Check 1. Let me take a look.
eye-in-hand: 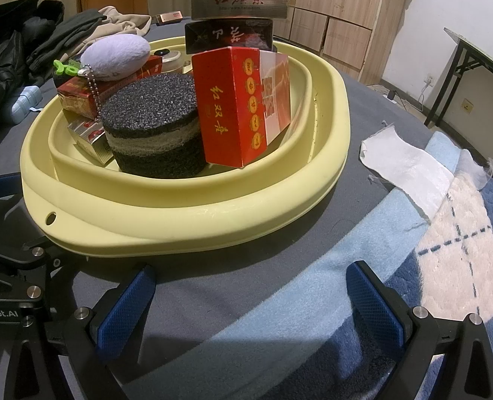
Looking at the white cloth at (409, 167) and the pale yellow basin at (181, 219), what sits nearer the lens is the pale yellow basin.
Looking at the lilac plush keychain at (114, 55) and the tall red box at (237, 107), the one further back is the lilac plush keychain.
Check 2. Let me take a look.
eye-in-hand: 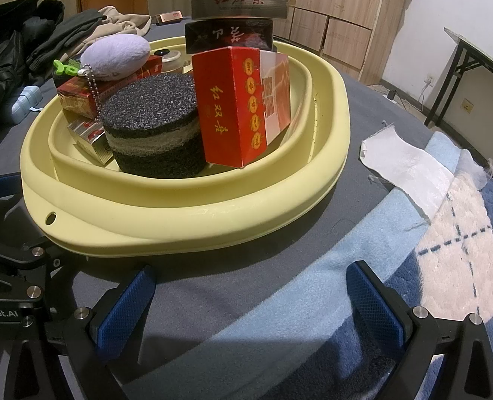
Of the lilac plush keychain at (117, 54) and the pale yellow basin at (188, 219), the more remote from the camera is the lilac plush keychain.
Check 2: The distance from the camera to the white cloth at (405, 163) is 14 cm.
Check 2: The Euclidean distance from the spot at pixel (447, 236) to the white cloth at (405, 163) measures 6 cm.
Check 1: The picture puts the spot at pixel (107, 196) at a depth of 11 cm.
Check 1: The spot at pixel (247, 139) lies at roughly 10 cm from the camera.
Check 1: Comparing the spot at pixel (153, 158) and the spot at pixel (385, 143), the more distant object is the spot at pixel (385, 143).
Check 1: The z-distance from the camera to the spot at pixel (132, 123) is 10 cm.
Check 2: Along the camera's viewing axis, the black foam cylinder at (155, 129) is 10 cm out.
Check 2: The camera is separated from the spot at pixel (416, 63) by 109 cm.
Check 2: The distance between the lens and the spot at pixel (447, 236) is 11 cm.
